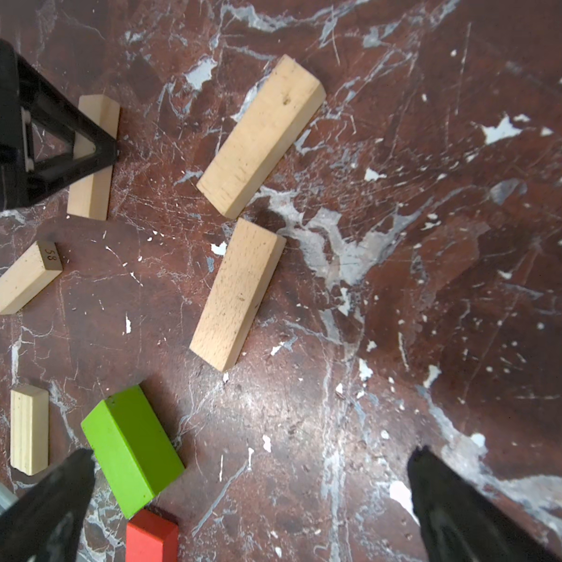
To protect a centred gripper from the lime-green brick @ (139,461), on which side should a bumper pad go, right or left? Left
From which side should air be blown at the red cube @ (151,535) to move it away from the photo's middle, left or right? Right
